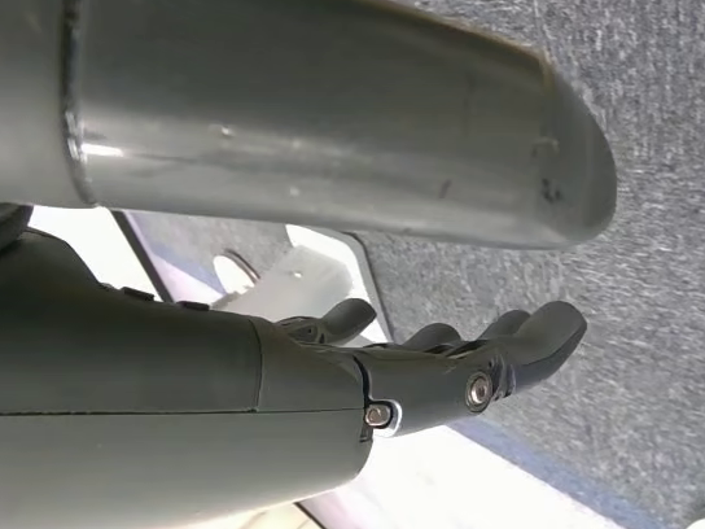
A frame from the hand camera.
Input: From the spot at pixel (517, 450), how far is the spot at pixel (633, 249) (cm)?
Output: 77.5 cm
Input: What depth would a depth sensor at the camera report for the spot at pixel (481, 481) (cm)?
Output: 163.6 cm
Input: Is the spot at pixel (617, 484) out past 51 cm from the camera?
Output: yes
